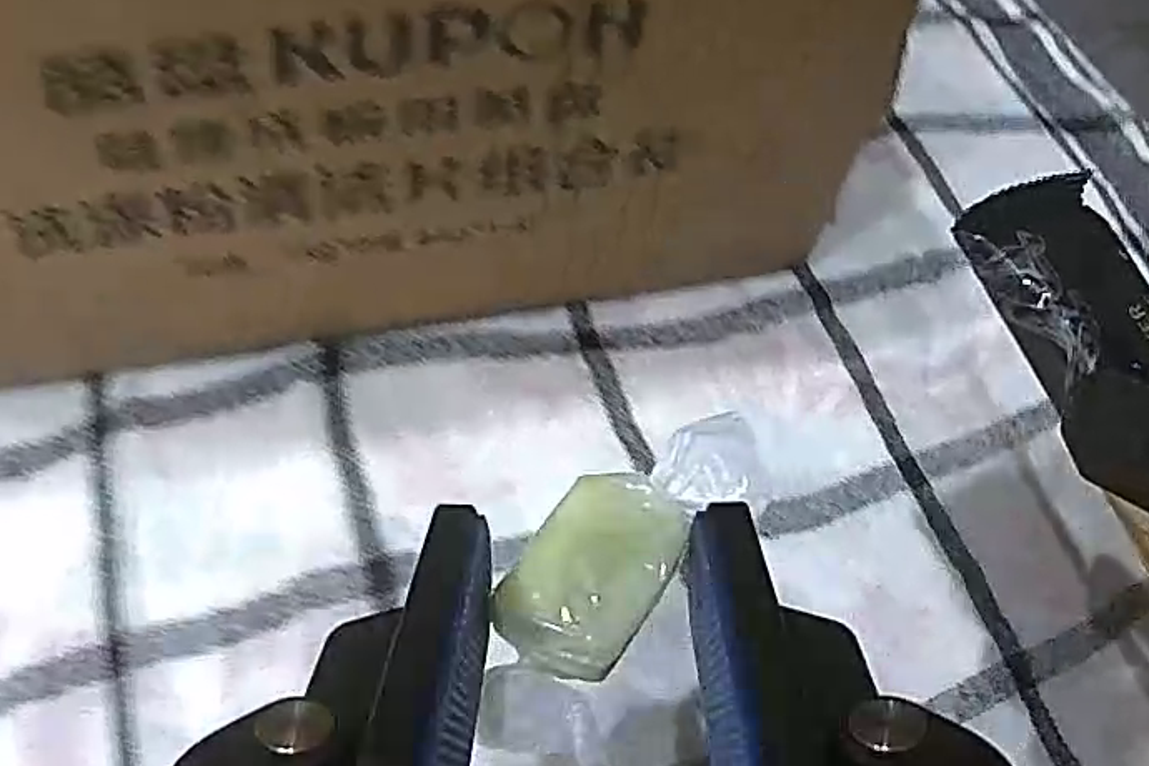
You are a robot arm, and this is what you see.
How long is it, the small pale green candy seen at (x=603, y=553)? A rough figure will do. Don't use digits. Twenty-six millimetres
